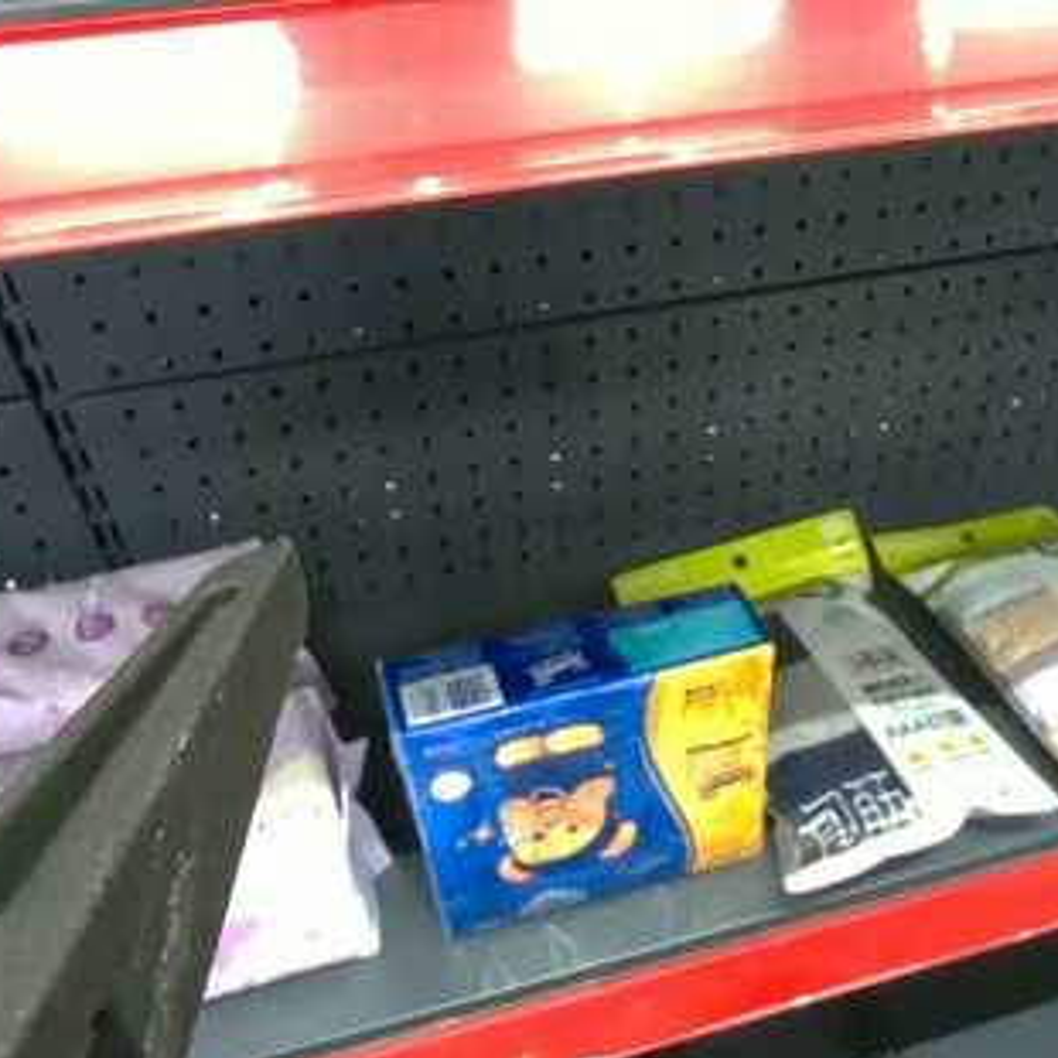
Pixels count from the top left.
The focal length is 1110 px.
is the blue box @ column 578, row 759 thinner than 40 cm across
Yes.
